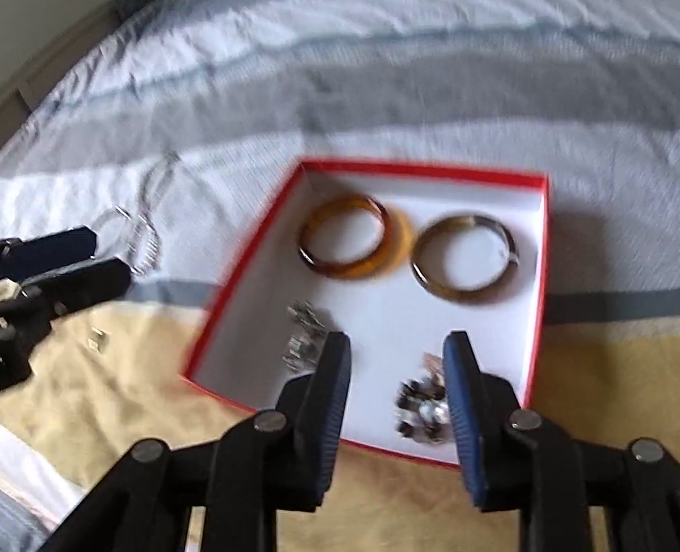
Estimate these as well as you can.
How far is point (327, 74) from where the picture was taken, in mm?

479 mm

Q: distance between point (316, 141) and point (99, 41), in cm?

184.5 cm

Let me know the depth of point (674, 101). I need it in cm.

30.6 cm

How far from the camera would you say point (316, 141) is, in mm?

398 mm

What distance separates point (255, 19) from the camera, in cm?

72.4 cm

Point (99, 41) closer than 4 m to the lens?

yes

